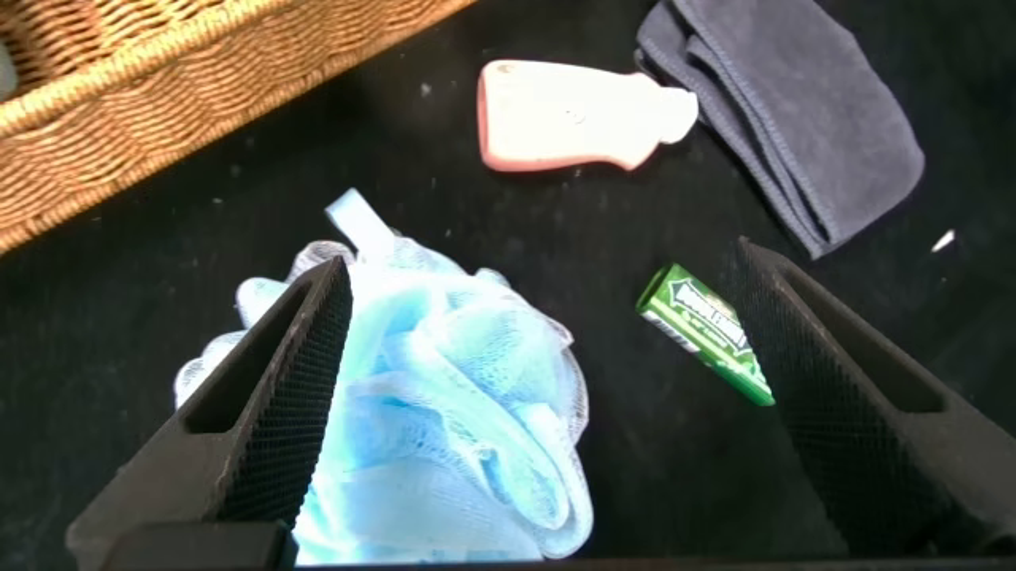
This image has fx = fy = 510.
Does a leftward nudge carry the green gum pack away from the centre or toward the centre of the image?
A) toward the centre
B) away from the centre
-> A
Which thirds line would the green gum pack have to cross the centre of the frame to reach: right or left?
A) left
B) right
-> A
